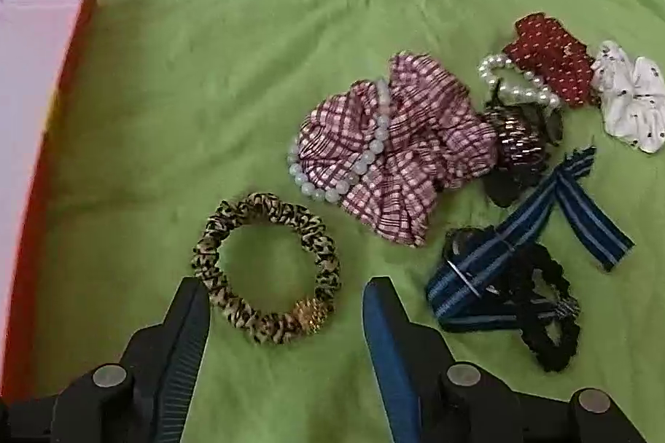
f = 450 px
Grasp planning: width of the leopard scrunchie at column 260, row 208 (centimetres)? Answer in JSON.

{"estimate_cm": 5.6}

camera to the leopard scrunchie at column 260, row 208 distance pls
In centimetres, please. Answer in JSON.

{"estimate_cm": 17.7}

